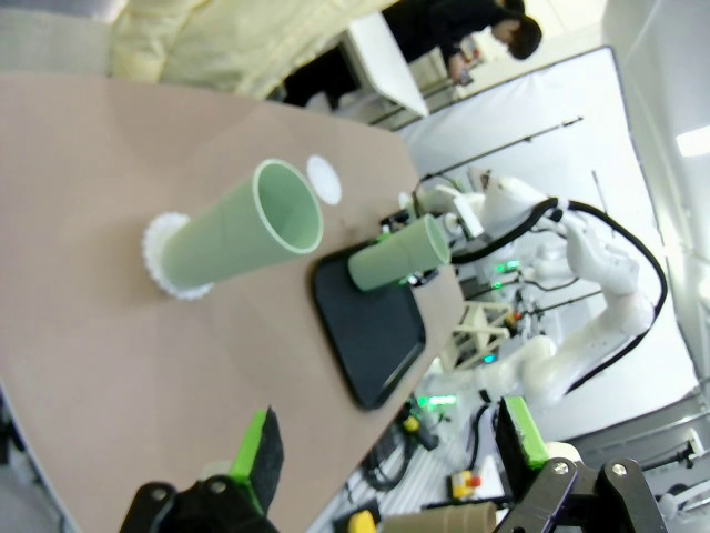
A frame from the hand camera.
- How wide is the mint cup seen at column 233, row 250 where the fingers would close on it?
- Around 7.2 centimeters
